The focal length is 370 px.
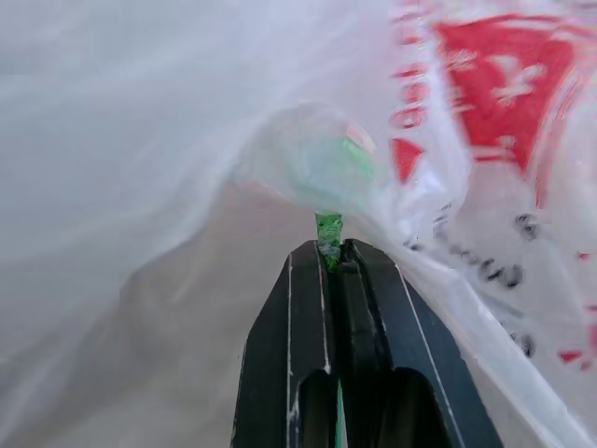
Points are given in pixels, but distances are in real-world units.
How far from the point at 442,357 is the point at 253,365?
3.1 centimetres

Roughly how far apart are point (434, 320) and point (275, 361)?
30mm

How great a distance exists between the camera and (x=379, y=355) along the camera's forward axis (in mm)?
61

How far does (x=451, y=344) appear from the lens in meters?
0.064

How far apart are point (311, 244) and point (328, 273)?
13mm

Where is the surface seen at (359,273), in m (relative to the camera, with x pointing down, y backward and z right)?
(0.010, -0.078, 0.014)

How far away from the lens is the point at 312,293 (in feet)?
0.232

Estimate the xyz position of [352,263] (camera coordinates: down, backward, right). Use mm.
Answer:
(9, -82, 13)

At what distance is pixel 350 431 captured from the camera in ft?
0.204

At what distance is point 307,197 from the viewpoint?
97 millimetres

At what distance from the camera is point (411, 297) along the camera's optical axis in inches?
2.79

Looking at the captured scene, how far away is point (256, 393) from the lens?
5.8 cm

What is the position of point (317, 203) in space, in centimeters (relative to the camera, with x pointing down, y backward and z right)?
(-0.5, -9.6, 0.6)

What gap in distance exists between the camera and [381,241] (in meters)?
0.095

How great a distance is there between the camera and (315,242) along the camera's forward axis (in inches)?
3.62
